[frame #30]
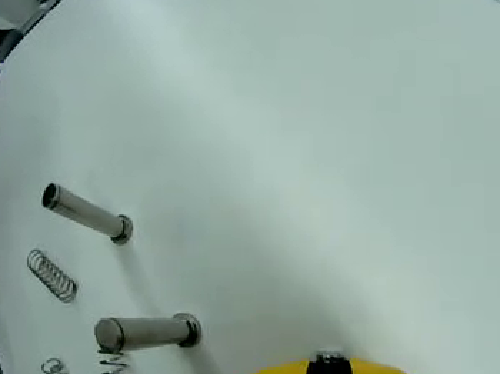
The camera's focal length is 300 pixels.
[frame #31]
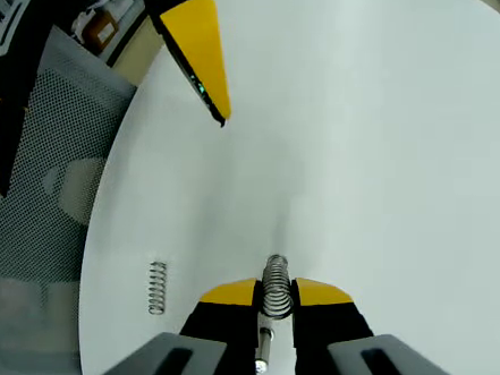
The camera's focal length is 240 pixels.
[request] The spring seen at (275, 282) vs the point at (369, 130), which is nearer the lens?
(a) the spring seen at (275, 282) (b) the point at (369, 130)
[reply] a
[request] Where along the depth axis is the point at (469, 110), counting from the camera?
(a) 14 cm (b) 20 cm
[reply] b
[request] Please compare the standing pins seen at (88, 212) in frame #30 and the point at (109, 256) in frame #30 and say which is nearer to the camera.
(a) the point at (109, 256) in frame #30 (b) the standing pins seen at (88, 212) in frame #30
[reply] b
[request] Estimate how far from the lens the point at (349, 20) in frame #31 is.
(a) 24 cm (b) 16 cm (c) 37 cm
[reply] a
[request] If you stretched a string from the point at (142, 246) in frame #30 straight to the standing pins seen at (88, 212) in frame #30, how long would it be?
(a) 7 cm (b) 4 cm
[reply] b
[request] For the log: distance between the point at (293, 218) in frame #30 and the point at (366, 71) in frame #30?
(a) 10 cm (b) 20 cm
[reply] a
